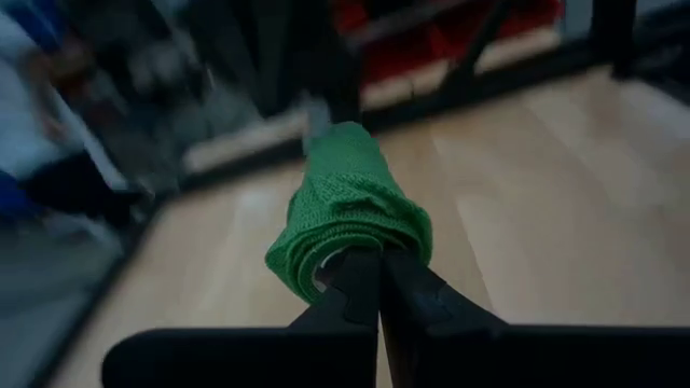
**How far is pixel <504, 137> from where the picture was taken in cm? Answer in JSON.**
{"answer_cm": 42.6}

**Farther one, pixel <215, 191> or pixel <218, 283>? Answer in JSON.**
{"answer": "pixel <215, 191>"}

**From where this photo was taken, how far away is pixel <119, 301> in cm? Answer in JSON.**
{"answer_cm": 45.7}

**Compute the depth of pixel <422, 272> in camera coordinates. Report lengths in cm. Answer in JSON.**
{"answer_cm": 8.1}

**Which would the camera see as farther away: pixel <508, 55> or pixel <478, 177>? Answer in JSON.**
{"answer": "pixel <508, 55>"}

